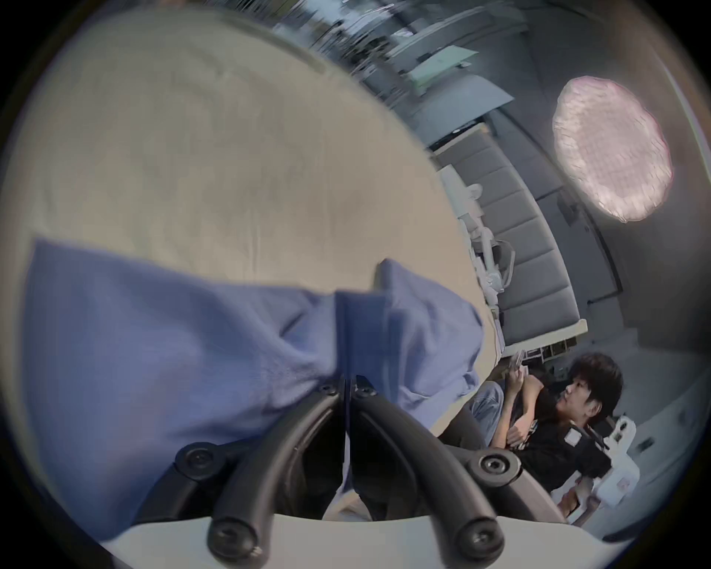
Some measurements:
Prompt: From this vantage point, how far off is the point at 206,159? Give it in m. Return JSON.
Response: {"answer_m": 0.108}

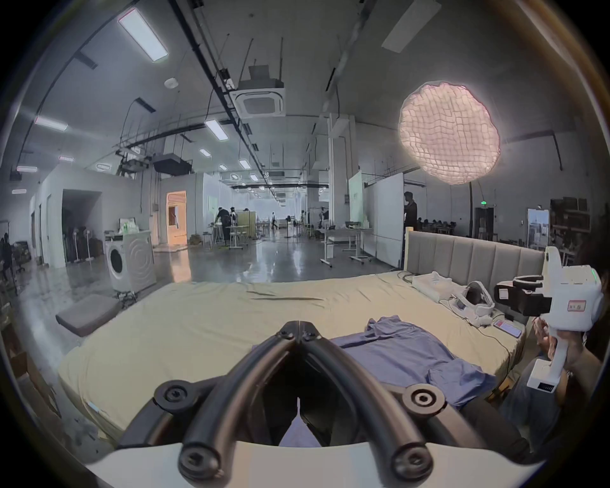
Prompt: From this vantage point, how far off is the point at 193,193? Give it in m. Return JSON.
Response: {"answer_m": 6.167}

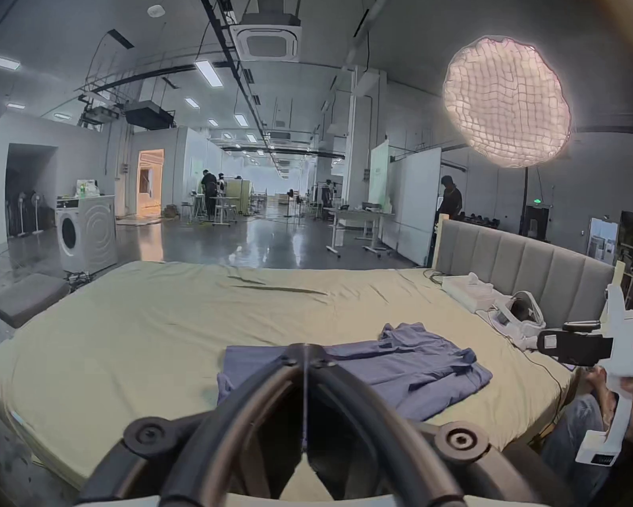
Prompt: From this vantage point, how far off is the point at 439,265? Give it in m. Return JSON.
Response: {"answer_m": 1.371}

